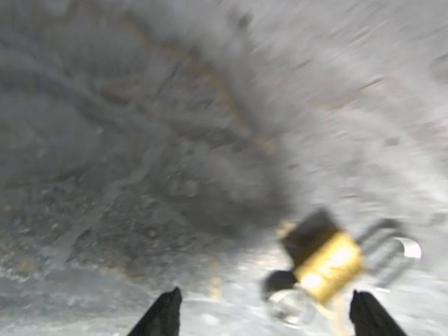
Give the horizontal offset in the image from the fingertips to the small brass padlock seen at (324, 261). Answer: 2.4cm to the right.
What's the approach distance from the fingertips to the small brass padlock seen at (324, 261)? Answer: Approx. 2.5cm.
